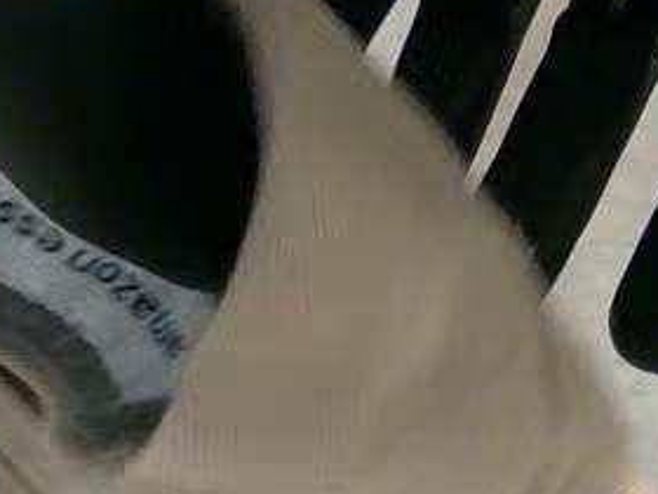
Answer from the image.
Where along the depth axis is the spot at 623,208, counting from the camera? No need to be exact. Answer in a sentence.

I'd say 25 inches.

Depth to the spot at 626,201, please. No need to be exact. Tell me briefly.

About 25 inches from the camera.

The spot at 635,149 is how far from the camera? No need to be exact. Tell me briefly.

25 inches from the camera.

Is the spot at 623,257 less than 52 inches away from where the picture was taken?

yep

